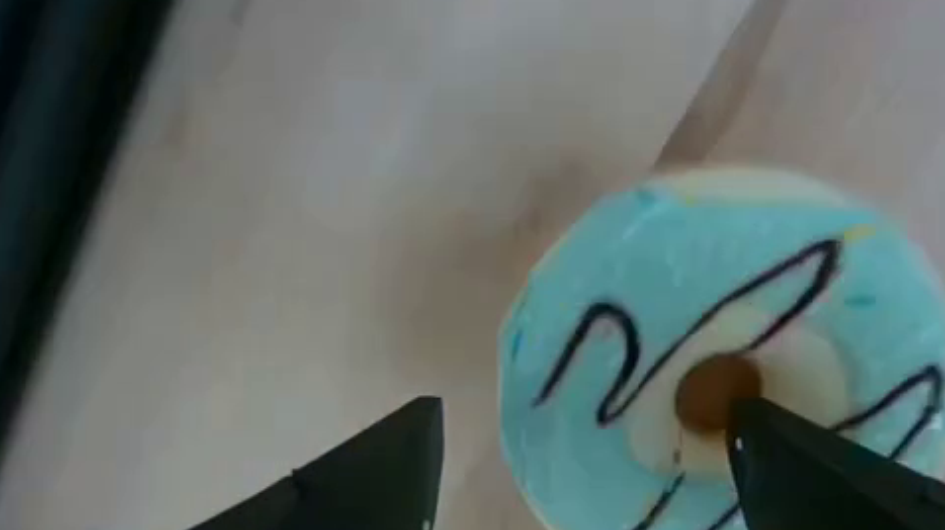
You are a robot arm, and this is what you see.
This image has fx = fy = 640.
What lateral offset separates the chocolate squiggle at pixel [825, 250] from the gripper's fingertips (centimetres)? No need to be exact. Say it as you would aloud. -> right four centimetres
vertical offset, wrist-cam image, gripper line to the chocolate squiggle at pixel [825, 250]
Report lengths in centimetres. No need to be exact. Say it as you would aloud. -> up three centimetres
